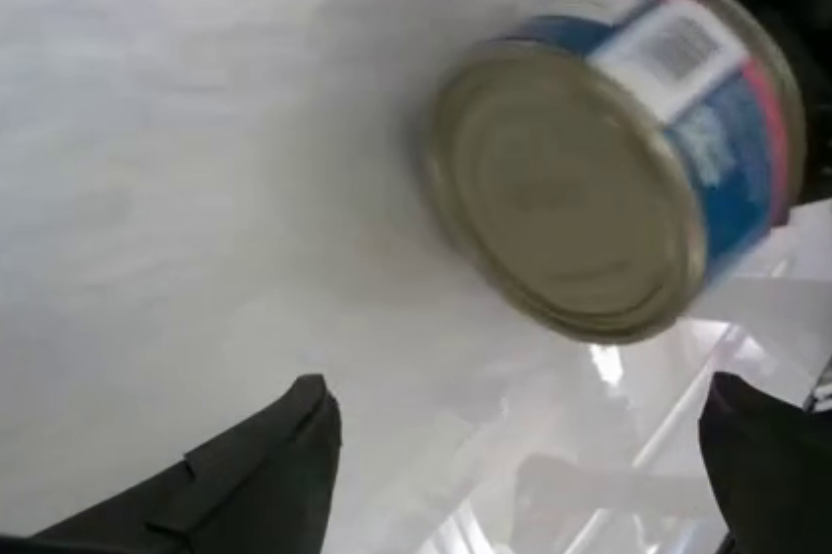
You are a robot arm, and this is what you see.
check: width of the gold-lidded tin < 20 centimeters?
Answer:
Yes
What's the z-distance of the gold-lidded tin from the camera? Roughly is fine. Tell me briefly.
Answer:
Depth: 13 centimeters.
